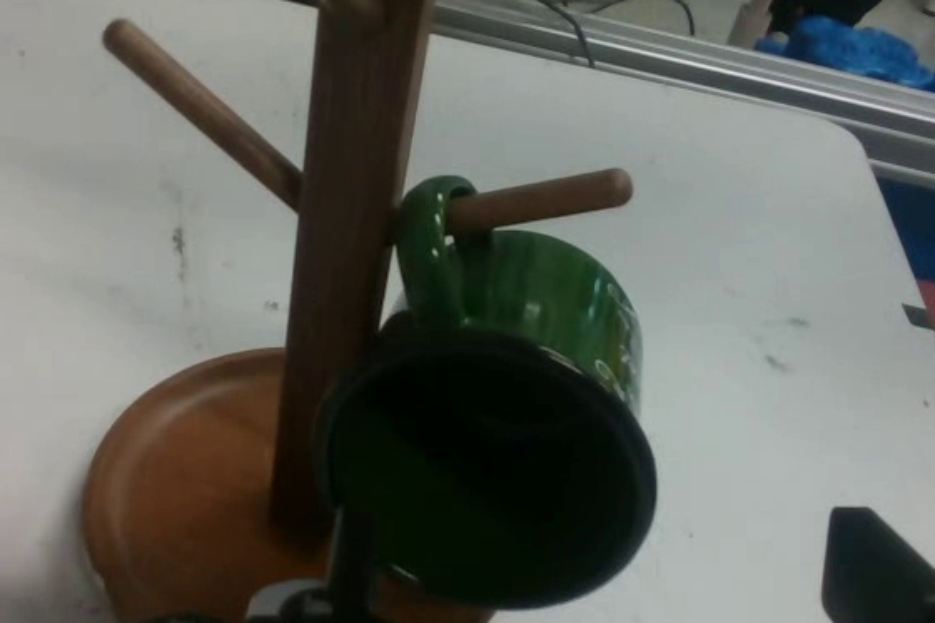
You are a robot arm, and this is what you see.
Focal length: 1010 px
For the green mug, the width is 3.0 inches.
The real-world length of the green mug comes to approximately 4.2 inches.
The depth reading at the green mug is 12.9 inches.
